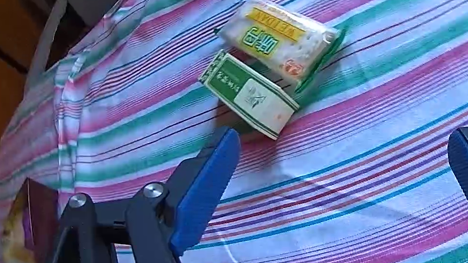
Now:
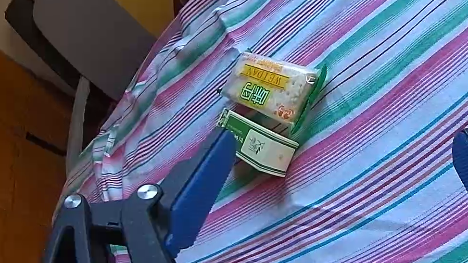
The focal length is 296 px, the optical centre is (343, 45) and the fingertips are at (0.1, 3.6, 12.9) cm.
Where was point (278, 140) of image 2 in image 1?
[281, 96]
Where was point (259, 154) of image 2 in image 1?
[256, 108]
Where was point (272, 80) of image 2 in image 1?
[284, 30]
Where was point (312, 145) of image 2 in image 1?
[315, 111]
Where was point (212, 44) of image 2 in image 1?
out of view
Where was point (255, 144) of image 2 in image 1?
[254, 97]
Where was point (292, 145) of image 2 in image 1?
[293, 106]
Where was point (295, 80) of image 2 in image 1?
[310, 35]
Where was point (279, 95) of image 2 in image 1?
[289, 47]
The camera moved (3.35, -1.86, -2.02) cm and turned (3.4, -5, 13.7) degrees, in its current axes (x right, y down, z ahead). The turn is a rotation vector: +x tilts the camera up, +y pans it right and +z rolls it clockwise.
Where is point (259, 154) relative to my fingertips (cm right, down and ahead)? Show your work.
In image 1: (256, 108)
Lens distortion: too large to triangulate
Depth ≈ 19.4 cm
Right of the camera ≈ -6.0 cm
Down from the camera ≈ 7.7 cm
Offset = (right, down, depth) − fingertips = (-6.0, 7.7, 19.4) − (0.1, 3.6, 12.9) = (-6.1, 4.1, 6.5) cm
Between the fingers? no
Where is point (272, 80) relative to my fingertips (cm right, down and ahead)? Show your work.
In image 1: (284, 30)
Lens distortion: small
With the camera's turn undone = (284, 30) rotated by (-3.4, 5, -13.7) degrees = (310, 59)
Disparity in x = 310 − 272 = 38 px
Pixels from centre = 310 − 343 = -33 px
Depth = (focal length × move right − pixels from centre × move ahead) ÷ disparity = (296 × 3.35 − (-33) × (-2.02)) ÷ 38 = (991.6 − 66.66) ÷ 38 = 924.94 ÷ 38 = 24.3 cm
Right of the camera ≈ -6.0 cm
Down from the camera ≈ 2.9 cm
Offset = (right, down, depth) − fingertips = (-6.0, 2.9, 24.3) − (0.1, 3.6, 12.9) = (-6.1, -0.7, 11.4) cm
Between the fingers? no
